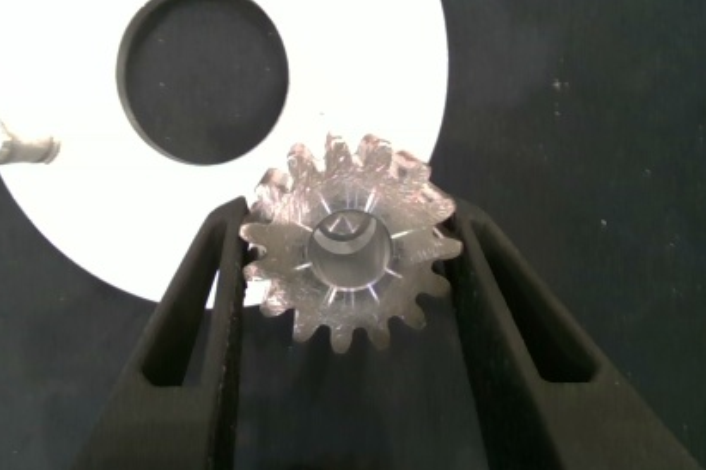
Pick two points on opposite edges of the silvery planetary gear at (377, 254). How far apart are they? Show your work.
Actual size ≈ 3.9 cm
Opposite edges: (253, 206), (447, 282)
Size in the image = √((447 - 253)² + (282 - 206)²) = 208 px
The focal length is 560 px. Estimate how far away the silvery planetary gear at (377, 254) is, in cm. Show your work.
Depth = focal length · actual size / size in the image = 560 · 3.9 / 208 = 10.5 cm
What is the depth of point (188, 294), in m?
0.092
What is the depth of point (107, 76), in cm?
16.3
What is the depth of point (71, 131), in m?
0.166
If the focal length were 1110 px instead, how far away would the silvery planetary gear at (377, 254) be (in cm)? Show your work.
Depth = focal length · actual size / size in the image = 1110 · 3.9 / 208 = 20.8 cm
